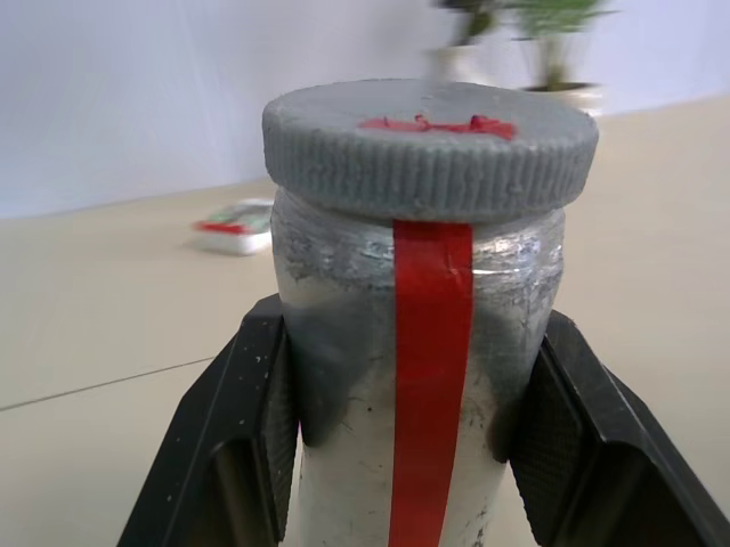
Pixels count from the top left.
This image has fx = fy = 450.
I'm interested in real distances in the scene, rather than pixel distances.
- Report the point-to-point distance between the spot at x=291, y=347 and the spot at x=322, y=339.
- 10 mm
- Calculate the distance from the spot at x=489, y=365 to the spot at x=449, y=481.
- 22 mm
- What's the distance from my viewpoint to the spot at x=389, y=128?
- 56 mm
